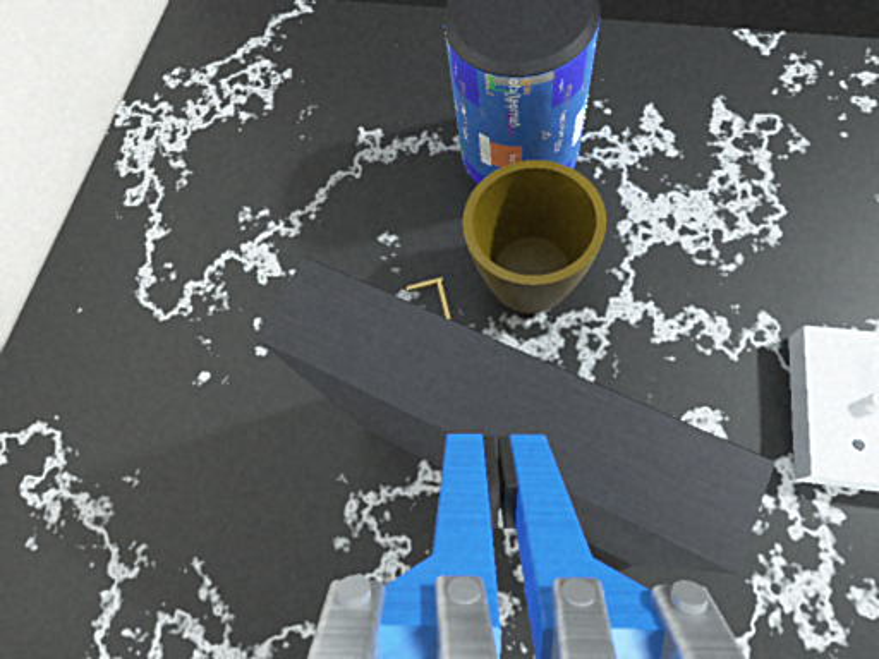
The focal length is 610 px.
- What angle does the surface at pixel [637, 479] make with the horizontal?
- 0 degrees
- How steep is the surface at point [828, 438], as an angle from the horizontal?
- 0 degrees
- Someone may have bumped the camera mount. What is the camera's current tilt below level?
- 69 degrees
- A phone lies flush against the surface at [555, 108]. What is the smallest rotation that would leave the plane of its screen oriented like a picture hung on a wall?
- 0 degrees
